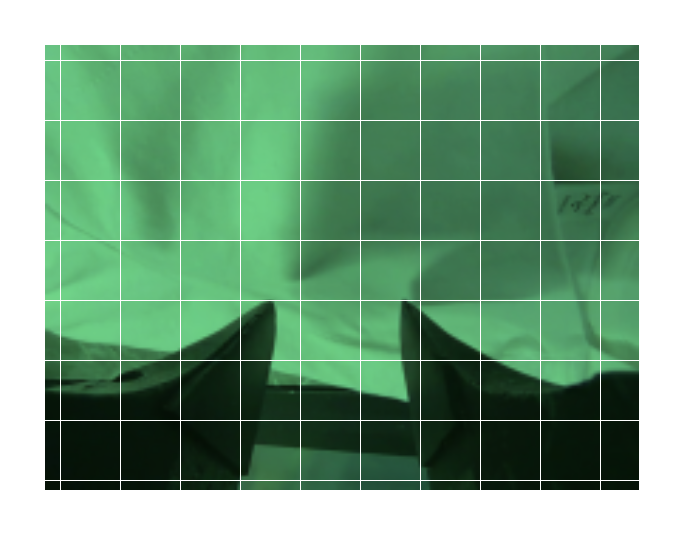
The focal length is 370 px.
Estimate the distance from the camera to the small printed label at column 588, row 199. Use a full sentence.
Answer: The small printed label at column 588, row 199 is at a depth of 0.112 meters.
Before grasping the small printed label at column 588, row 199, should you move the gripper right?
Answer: yep
